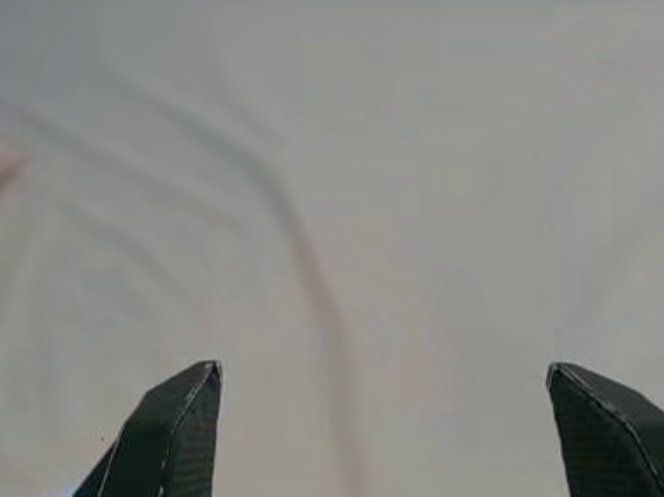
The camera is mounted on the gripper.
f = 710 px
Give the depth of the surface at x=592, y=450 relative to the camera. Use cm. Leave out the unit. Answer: 9.3
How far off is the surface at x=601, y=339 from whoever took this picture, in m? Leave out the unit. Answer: 0.498
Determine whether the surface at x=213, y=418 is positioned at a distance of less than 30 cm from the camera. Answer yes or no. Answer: Yes
